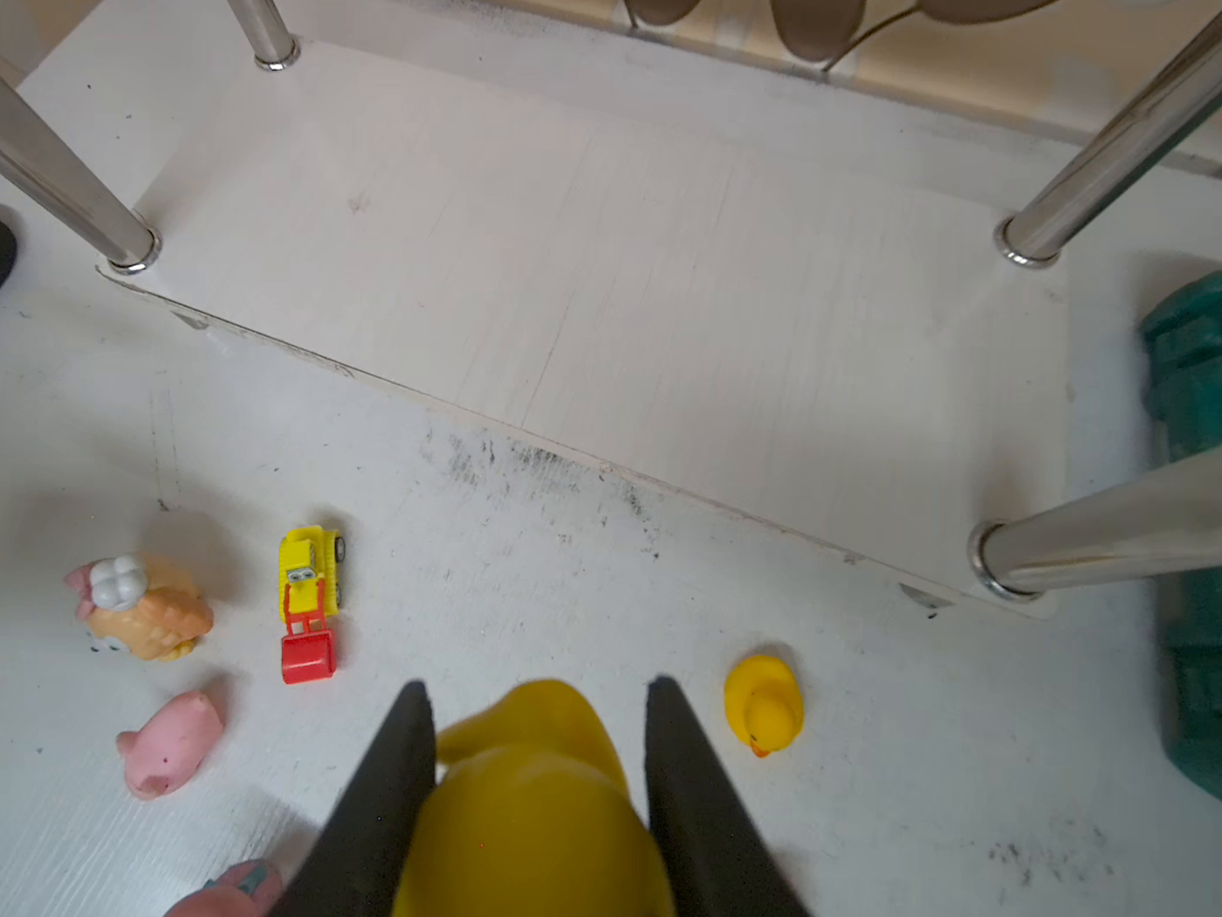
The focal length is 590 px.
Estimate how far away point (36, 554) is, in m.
0.340
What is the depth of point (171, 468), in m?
0.356
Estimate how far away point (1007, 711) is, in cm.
27.6
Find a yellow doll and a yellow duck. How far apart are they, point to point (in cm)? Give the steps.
Yellow doll: at (528, 807), depth: about 7.5 cm
Yellow duck: at (764, 702), depth: about 26.3 cm
Difference across the image: about 13.4 cm
Depth difference = 26.3 - 7.5 = 18.8 cm
Total distance = sqrt(difference across the image^2 + depth difference^2) = sqrt(13.4^2 + 18.8^2) = 23.1 cm
